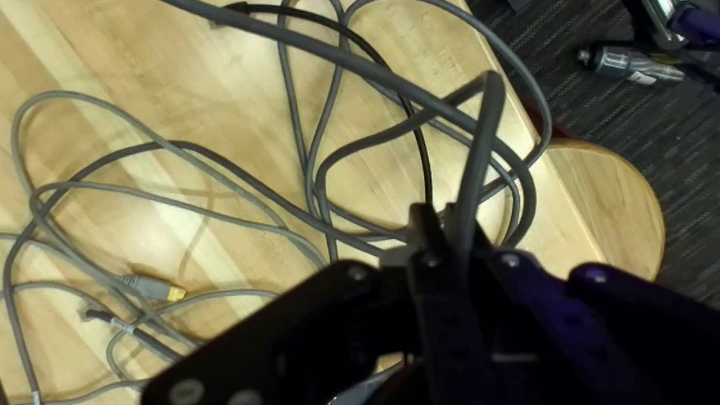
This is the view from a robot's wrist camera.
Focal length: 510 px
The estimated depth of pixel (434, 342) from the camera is 9.0 cm.
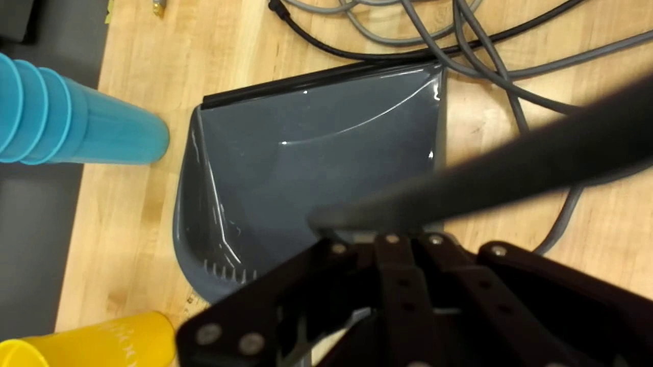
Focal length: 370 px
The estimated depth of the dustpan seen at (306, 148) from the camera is 33.1 cm.
